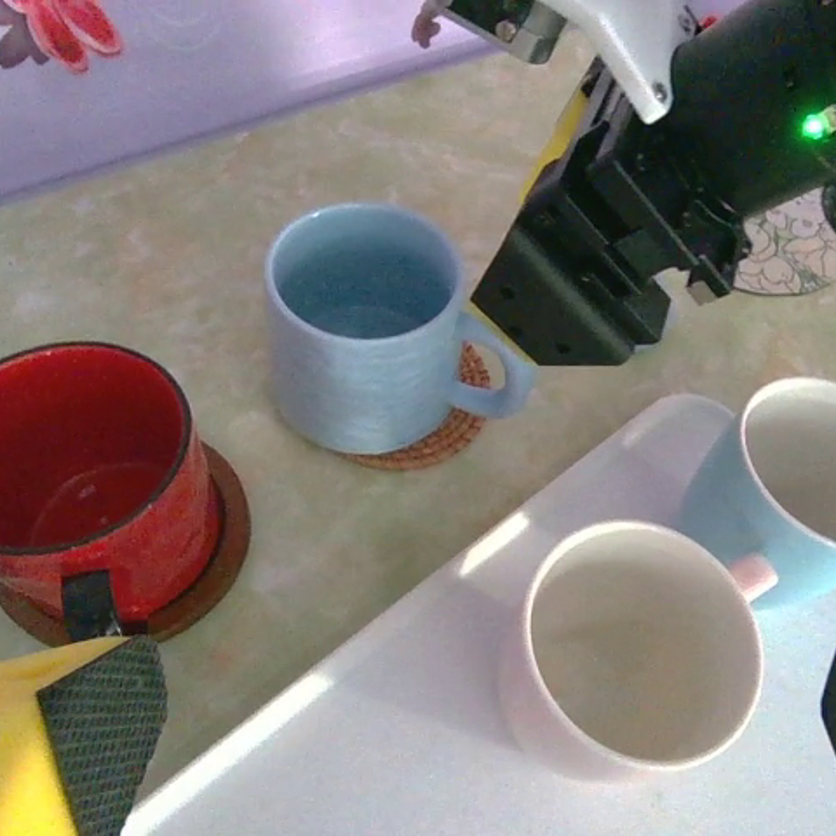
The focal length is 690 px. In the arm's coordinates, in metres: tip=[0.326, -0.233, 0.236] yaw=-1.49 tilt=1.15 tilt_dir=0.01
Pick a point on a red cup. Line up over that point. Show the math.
Red cup: at (72, 464)
Where the gripper would land: (410, 814)
Gap right in the image ≈ -0.163 m
Gap up in the image ≈ 0.129 m
Image right, in the arm's axes = (cos(yaw), sin(yaw)) = (cos(-1.49), sin(-1.49)) = (0.081, -0.997)
Image up, in the arm's axes = (-sin(yaw), cos(yaw)) = (0.997, 0.081)
Move = gap right × image right + gap up × image up = -0.163 × (0.081, -0.997) + 0.129 × (0.997, 0.081) = (0.115, 0.173) m
Goal = tip + move = (0.326, -0.233) + (0.115, 0.173) = (0.441, -0.060) m
Distance to move = √(0.115² + 0.173²) = 0.208 m
Lined up to begin with (within 0.02 m)? 0.208 ≥ 0.02, so no
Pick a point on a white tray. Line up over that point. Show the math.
White tray: at (361, 734)
Where the gripper would land: (410, 814)
Gap right in the image ≈ -0.023 m
Gap up in the image ≈ 0.029 m
Image right, in the arm's axes = (cos(yaw), sin(yaw)) = (cos(-1.49), sin(-1.49)) = (0.081, -0.997)
Image up, in the arm's axes = (-sin(yaw), cos(yaw)) = (0.997, 0.081)
Move = gap right × image right + gap up × image up = -0.023 × (0.081, -0.997) + 0.029 × (0.997, 0.081) = (0.027, 0.025) m
Goal = tip + move = (0.326, -0.233) + (0.027, 0.025) = (0.353, -0.208) m
Distance to move = √(0.027² + 0.025²) = 0.037 m
Lined up to begin with (within 0.02 m)? 0.037 ≥ 0.02, so no
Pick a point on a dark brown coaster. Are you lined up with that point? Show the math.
Dark brown coaster: at (223, 540)
Where the gripper would land: (410, 814)
Gap right in the image ≈ -0.095 m
Gap up in the image ≈ 0.106 m
Image right, in the arm's axes = (cos(yaw), sin(yaw)) = (cos(-1.49), sin(-1.49)) = (0.081, -0.997)
Image up, in the arm's axes = (-sin(yaw), cos(yaw)) = (0.997, 0.081)
Move = gap right × image right + gap up × image up = -0.095 × (0.081, -0.997) + 0.106 × (0.997, 0.081) = (0.098, 0.103) m
Goal = tip + move = (0.326, -0.233) + (0.098, 0.103) = (0.424, -0.130) m
Distance to move = √(0.098² + 0.103²) = 0.142 m
Lined up (within 0.02 m)? 0.142 ≥ 0.02, so no
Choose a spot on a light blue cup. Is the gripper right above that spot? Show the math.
Light blue cup: at (831, 479)
Where the gripper would land: (410, 814)
Gap right in the image ≈ 0.180 m
Gap up in the image ≈ 0.134 m
Image right, in the arm's axes = (cos(yaw), sin(yaw)) = (cos(-1.49), sin(-1.49)) = (0.081, -0.997)
Image up, in the arm's axes = (-sin(yaw), cos(yaw)) = (0.997, 0.081)
Move = gap right × image right + gap up × image up = 0.180 × (0.081, -0.997) + 0.134 × (0.997, 0.081) = (0.148, -0.169) m
Goal = tip + move = (0.326, -0.233) + (0.148, -0.169) = (0.474, -0.402) m
Distance to move = √(0.148² + (-0.169)²) = 0.225 m
Lined up (within 0.02 m)? 0.225 ≥ 0.02, so no
